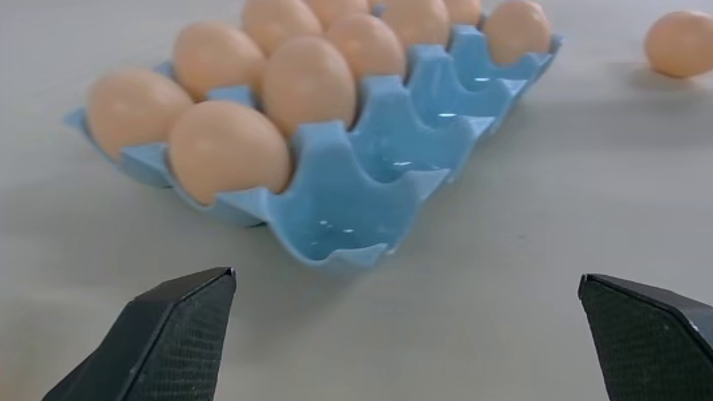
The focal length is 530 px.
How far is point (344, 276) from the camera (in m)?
0.193
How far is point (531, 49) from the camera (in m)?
0.286
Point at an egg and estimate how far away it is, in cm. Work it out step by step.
Pixel: (134, 106)
Edge pixels: (88, 127), (181, 88)
Span in pixels = √((181 - 88)² + (127 - 88)²) = 101 px
Physical span ≈ 3.8 cm
Depth = focal length × physical span / span in pixels = 530 × 3.8 / 101 = 19.9 cm
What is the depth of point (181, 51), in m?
0.219
